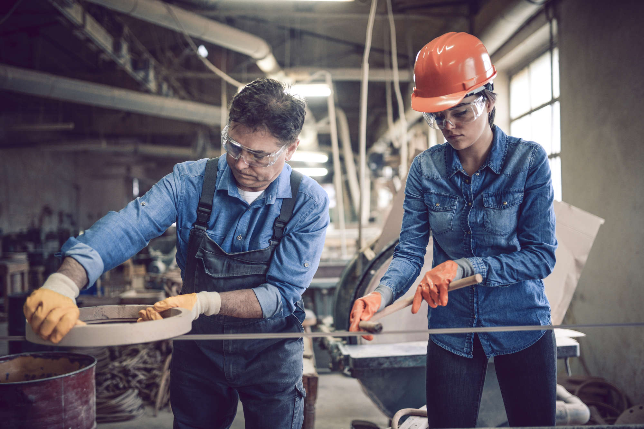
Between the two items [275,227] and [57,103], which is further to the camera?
[57,103]

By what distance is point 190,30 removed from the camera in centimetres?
520

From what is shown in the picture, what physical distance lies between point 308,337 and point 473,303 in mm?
2467

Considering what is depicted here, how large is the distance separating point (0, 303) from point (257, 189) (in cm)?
781

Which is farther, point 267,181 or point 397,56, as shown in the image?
point 397,56

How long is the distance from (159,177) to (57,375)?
15.0m

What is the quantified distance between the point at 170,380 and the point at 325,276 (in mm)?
4260

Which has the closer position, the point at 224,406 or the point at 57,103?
the point at 224,406

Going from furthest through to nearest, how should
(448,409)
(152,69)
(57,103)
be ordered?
(57,103)
(152,69)
(448,409)

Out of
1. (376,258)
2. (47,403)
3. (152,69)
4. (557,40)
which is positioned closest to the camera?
(47,403)

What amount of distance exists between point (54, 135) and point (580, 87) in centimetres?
1351

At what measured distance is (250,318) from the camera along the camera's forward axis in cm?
156

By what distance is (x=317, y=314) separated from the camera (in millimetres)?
5305

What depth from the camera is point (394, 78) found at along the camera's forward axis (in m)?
4.68

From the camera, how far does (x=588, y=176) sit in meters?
3.72

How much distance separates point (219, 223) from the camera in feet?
5.25

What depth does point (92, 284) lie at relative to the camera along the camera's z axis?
1.33m

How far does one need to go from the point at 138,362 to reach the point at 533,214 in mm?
4223

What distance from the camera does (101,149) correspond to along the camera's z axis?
11641 mm

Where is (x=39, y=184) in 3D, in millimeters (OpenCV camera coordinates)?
(-8016, -860, 12164)

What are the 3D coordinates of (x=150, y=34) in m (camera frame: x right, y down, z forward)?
(-3.15, -3.31, 7.86)

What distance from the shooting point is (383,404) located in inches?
110

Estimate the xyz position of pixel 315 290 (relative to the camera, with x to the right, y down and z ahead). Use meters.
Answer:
(-0.08, 0.95, 5.32)
